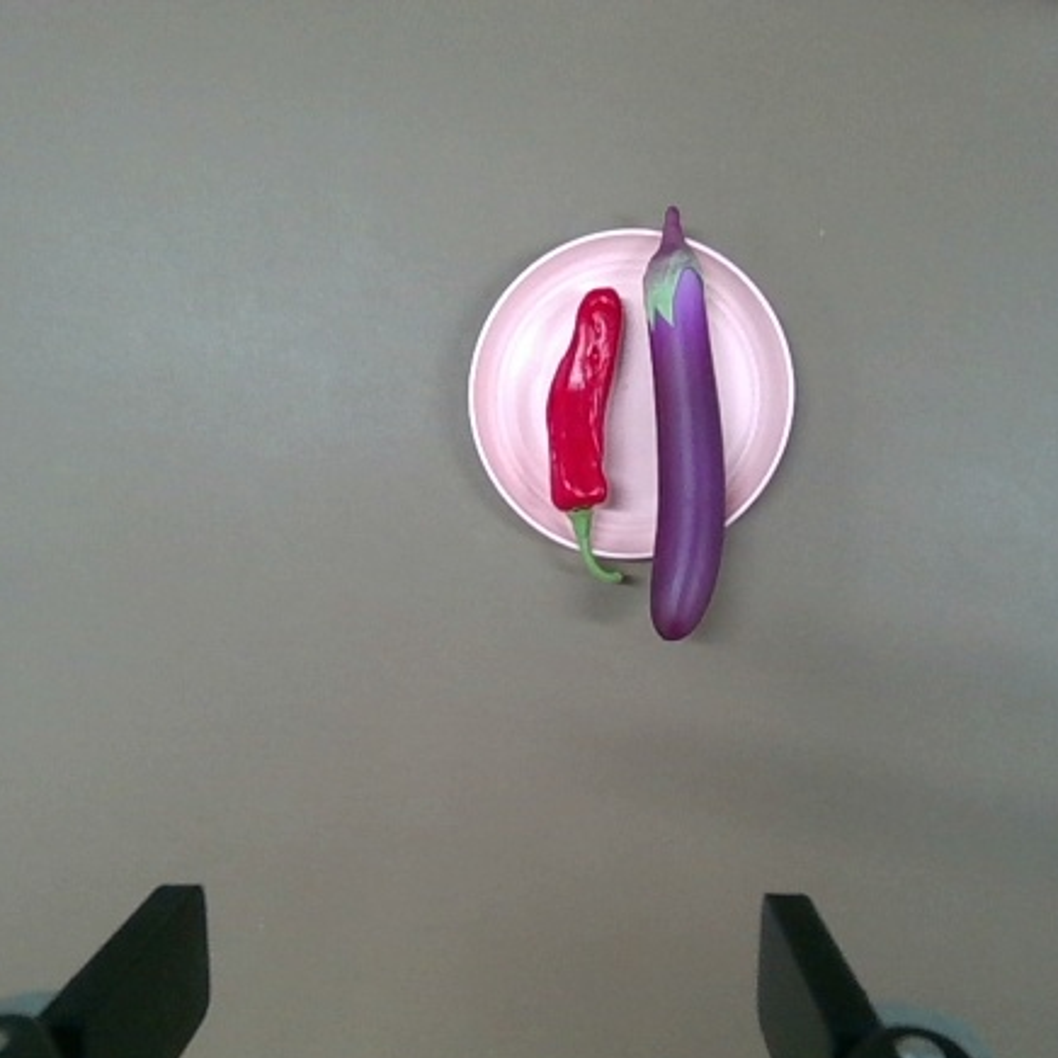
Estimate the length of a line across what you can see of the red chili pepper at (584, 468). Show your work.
Physical size ≈ 16.1 cm
Edge pixels: (584, 297), (584, 564)
Size in the image = 564 - 297 = 267 px
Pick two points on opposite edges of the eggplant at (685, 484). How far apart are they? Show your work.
Physical size ≈ 24.1 cm
Edge pixels: (680, 221), (689, 631)
Size in the image = √((689 - 680)² + (631 - 221)²) = 410 px
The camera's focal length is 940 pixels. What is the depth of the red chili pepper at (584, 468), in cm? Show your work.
Depth = focal length × physical size / size in the image = 940 × 16.1 / 267 = 56.7 cm
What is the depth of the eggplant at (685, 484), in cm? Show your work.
Depth = focal length × physical size / size in the image = 940 × 24.1 / 410 = 55.3 cm
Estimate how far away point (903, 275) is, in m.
0.587
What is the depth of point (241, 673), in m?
0.628
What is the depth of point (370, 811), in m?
0.636
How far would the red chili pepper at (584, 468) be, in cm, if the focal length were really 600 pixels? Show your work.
Depth = focal length × physical size / size in the image = 600 × 16.1 / 267 = 36.2 cm
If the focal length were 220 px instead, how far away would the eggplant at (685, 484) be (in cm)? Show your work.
Depth = focal length × physical size / size in the image = 220 × 24.1 / 410 = 12.9 cm
